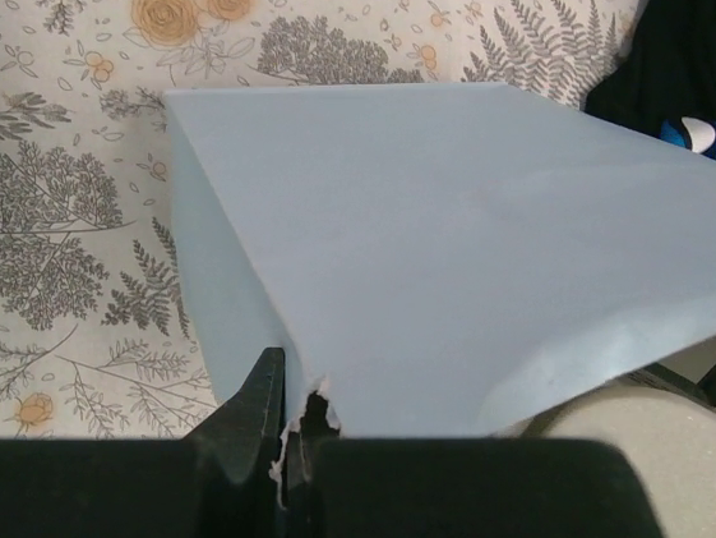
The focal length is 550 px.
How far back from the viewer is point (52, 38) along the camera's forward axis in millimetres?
298

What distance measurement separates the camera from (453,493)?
0.03 metres

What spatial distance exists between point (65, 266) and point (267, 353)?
229 millimetres

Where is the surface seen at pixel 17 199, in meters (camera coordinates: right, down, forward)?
(-0.195, -0.040, 0.294)

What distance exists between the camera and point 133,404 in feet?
1.06

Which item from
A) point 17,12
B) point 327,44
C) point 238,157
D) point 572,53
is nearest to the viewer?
point 238,157

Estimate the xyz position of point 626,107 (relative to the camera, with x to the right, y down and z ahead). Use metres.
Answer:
(0.200, -0.121, 0.440)

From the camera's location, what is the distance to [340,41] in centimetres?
36.9

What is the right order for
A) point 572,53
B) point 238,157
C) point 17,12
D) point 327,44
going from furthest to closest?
point 572,53, point 327,44, point 17,12, point 238,157

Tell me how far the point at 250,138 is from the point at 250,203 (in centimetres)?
7.1

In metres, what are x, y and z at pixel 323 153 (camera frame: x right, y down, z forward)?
(-0.015, -0.049, 0.234)

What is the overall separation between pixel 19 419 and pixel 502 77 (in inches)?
15.71

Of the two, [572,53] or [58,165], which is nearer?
[58,165]

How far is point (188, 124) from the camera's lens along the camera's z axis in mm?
261

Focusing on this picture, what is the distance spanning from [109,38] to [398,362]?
294 mm

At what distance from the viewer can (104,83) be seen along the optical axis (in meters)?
0.31

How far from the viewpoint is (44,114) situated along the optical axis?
29.8 cm

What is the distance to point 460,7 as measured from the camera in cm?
40.4

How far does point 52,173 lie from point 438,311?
10.47 inches

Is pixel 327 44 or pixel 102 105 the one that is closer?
pixel 102 105

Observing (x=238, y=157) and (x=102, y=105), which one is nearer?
(x=238, y=157)

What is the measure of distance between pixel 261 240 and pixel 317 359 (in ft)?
0.20

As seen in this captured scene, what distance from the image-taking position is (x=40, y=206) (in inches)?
11.77
